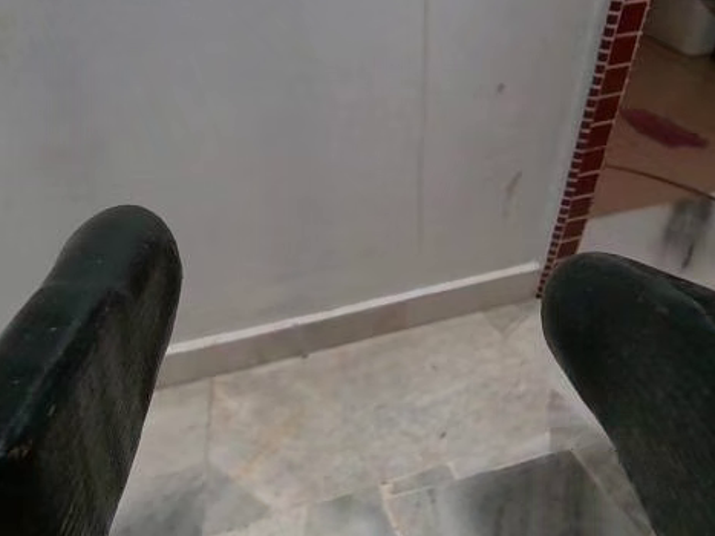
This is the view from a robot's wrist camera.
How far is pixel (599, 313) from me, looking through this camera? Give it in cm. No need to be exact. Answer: Maybe 9 cm.
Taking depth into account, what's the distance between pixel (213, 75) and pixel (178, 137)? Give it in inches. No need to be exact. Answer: About 4 in, straight-line.
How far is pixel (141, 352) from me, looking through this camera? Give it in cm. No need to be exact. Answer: 8 cm or so.
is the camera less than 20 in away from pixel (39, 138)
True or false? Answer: false
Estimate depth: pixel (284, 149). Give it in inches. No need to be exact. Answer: It's about 36 in away.
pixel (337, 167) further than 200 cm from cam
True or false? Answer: false
